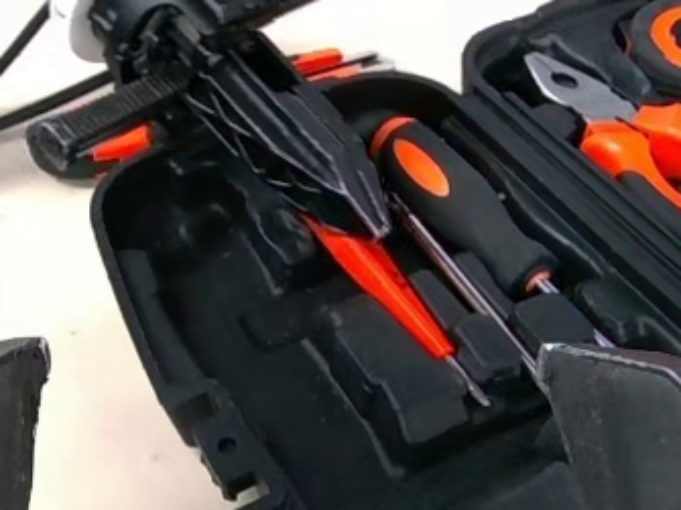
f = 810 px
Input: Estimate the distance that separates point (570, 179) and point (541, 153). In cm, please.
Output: It's about 1.5 cm.
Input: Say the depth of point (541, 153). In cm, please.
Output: Approximately 28.1 cm.
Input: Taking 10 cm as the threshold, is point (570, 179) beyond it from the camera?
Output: yes
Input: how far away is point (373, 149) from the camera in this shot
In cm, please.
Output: The camera is 29.2 cm from point (373, 149).
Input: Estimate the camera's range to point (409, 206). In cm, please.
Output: Approximately 27.4 cm.
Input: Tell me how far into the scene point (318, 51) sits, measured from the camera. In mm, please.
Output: 347 mm.
